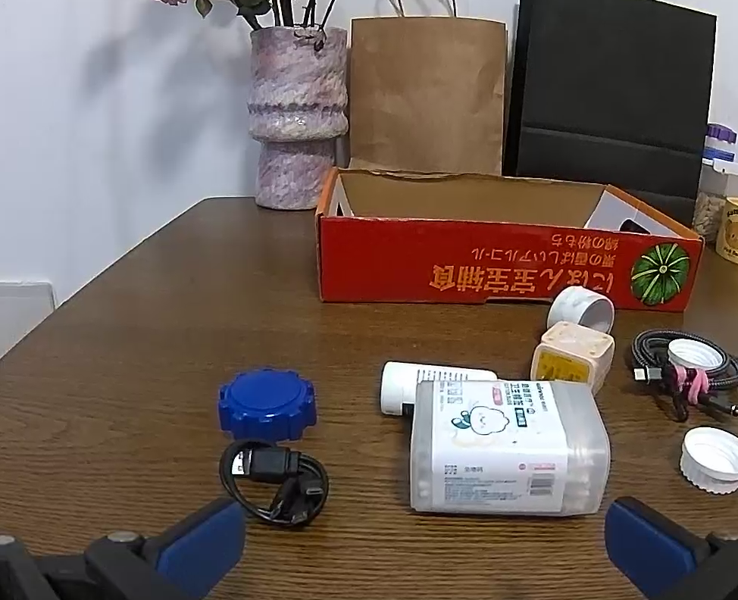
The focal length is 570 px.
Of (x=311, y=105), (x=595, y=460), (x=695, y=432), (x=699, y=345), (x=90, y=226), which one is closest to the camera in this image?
(x=595, y=460)

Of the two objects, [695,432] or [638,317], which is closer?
[695,432]

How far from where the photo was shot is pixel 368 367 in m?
0.35

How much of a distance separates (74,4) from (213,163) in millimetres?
376

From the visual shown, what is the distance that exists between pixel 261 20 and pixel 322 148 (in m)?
0.21

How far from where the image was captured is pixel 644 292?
0.44 meters

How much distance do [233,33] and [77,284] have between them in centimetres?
50.1

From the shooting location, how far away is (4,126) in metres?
0.81

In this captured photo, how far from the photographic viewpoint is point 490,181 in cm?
62.0

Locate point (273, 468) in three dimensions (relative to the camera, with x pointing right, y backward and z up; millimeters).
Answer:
(-44, -243, -74)

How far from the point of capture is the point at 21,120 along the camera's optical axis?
0.81 meters

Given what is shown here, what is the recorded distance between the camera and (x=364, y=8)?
2.337 feet

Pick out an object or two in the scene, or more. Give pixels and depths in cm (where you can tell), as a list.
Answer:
- clear cotton-swab box (506, 448)
- blue cap (265, 404): 27.7 cm
- white tube (423, 384): 25.4 cm
- cream charger plug (572, 367): 30.5 cm
- wooden table (89, 350): 36.7 cm
- open red cardboard box (506, 270): 42.9 cm

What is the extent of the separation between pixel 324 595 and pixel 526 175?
1.930ft

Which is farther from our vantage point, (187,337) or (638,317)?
(638,317)

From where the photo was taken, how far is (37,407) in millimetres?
300

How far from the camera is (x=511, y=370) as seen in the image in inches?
13.66

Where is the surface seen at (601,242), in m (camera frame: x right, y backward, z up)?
(0.182, -0.418, 0.049)
